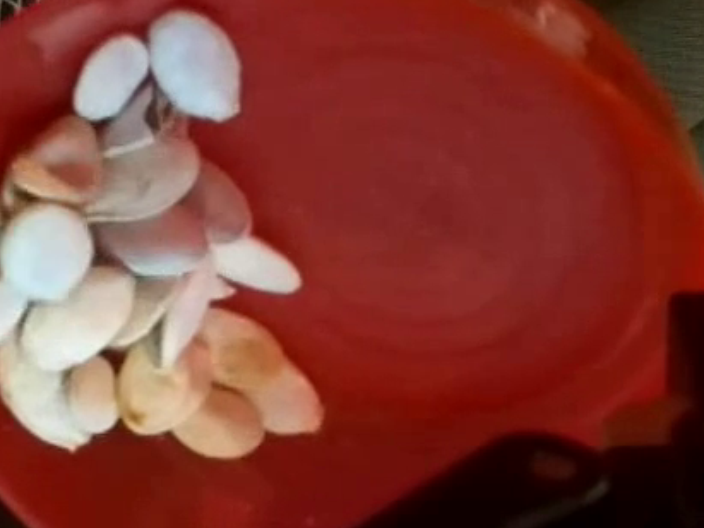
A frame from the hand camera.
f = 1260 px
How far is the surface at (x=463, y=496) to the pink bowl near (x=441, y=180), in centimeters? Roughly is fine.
It comes to 8cm.

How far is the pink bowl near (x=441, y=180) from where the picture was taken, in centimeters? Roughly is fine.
Approximately 19cm.

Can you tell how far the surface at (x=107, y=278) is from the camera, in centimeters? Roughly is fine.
Around 19cm.

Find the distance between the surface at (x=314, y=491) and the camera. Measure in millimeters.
Estimated at 211mm.

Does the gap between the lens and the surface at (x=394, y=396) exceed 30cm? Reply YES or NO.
NO

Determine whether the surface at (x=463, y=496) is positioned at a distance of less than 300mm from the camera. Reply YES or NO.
YES

